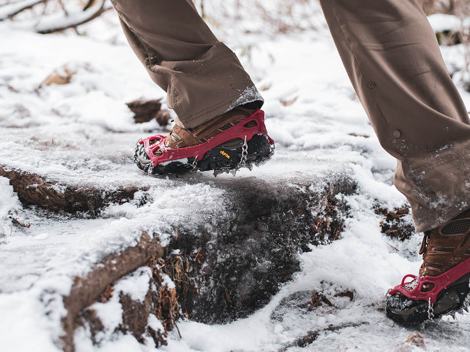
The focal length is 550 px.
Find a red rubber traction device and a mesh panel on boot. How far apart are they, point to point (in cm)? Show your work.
Red rubber traction device: at (211, 150), depth ≈ 116.3 cm
Mesh panel on boot: at (457, 226), depth ≈ 96.2 cm
Difference in the image plane ≈ 47.1 cm
Depth difference = 116.3 - 96.2 = 20.1 cm
Total distance = √(difference in the image plane² + depth difference²) = √(47.1² + 20.1²) = 51.2 cm
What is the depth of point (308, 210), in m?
1.221
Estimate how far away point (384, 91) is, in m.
0.948
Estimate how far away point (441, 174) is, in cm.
93.6
